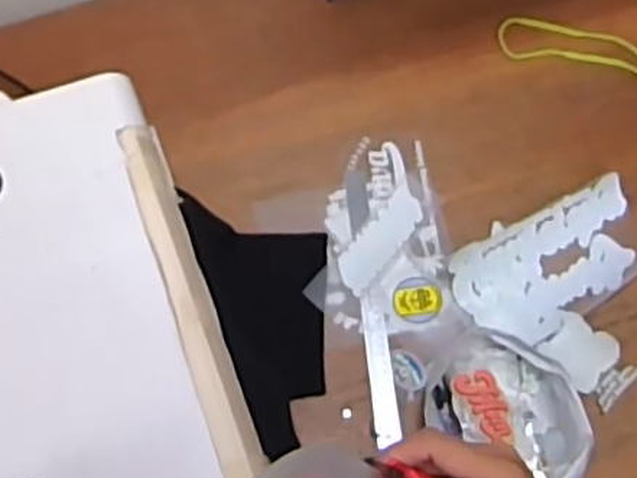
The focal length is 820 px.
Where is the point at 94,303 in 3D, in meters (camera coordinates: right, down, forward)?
(-0.203, 0.060, 0.755)

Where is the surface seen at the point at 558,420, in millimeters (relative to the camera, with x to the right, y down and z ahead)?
(255, 194, 853)

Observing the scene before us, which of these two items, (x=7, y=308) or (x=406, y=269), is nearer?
(x=7, y=308)

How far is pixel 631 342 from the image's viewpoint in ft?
3.019

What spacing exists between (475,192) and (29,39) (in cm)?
59.5

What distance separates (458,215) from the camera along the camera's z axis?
97.8cm

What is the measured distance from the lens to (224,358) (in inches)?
29.65

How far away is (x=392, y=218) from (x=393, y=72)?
0.201 metres

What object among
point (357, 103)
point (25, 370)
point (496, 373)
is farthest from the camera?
point (357, 103)

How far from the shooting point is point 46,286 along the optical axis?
30.04 inches

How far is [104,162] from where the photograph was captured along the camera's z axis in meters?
0.808

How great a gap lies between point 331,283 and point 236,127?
0.232 meters

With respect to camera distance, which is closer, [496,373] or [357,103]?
[496,373]

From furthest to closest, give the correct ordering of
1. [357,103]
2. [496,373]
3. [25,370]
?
[357,103]
[496,373]
[25,370]

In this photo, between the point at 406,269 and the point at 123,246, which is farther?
the point at 406,269

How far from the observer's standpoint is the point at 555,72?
1055 millimetres

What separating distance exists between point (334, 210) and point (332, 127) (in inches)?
4.34

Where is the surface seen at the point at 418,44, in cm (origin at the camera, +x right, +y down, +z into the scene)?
(12.9, -24.7, 107.1)

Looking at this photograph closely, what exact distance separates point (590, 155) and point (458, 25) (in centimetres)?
24.2

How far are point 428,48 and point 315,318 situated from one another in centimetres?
39.0

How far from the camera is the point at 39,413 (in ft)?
2.349

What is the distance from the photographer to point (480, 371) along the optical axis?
882 millimetres

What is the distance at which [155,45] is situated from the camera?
108.2 centimetres
